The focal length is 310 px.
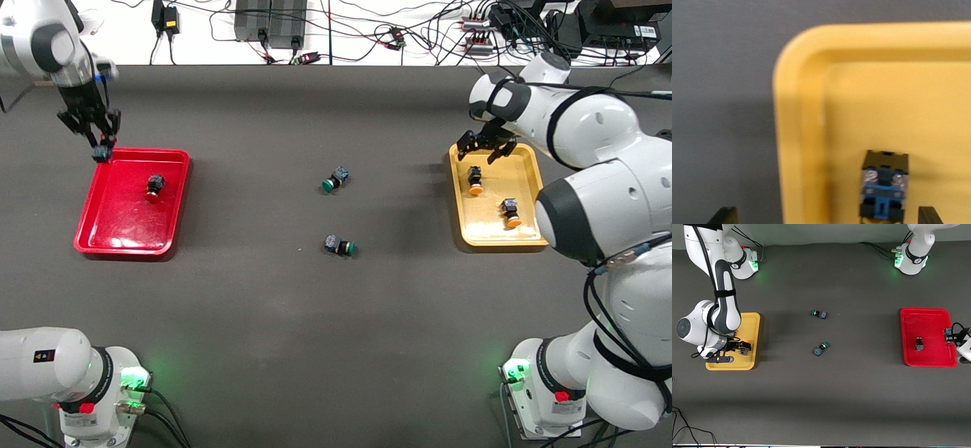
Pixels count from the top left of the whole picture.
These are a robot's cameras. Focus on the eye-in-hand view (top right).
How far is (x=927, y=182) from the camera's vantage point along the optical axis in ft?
0.714

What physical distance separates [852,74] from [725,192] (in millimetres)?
149

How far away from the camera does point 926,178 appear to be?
0.712ft

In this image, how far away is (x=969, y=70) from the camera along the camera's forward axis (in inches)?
7.65

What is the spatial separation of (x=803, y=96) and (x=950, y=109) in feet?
0.323

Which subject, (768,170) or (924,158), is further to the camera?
(768,170)

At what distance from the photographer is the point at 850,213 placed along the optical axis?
9.34 inches

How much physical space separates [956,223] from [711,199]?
0.658 ft

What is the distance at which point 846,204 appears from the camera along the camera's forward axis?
0.776ft

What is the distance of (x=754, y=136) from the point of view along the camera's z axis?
0.813 feet

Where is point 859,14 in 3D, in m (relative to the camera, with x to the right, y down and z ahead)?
(0.026, -0.066, 0.207)

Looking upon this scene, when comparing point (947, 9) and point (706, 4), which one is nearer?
point (947, 9)

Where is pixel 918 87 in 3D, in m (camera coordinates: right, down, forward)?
(0.066, -0.016, 0.205)

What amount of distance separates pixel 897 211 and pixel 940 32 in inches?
4.37

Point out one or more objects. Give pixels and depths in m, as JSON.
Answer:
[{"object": "yellow button", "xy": [883, 216], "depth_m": 0.191}]

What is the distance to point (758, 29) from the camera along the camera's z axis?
0.227m

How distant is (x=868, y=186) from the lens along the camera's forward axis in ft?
0.628

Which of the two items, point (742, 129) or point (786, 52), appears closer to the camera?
point (786, 52)
